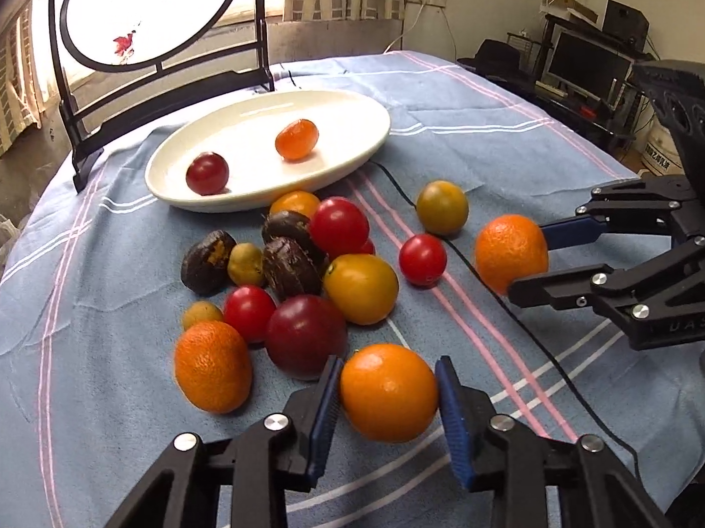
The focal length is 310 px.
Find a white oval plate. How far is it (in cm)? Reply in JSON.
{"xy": [365, 110], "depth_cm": 30.6}
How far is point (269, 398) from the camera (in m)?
0.140
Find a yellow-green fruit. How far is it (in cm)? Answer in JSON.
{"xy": [442, 207], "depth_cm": 20.2}
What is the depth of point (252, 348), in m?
0.157
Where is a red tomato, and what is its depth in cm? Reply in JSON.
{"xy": [422, 260], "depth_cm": 17.8}
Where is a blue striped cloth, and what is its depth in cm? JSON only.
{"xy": [492, 126], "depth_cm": 37.7}
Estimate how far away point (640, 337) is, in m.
0.089
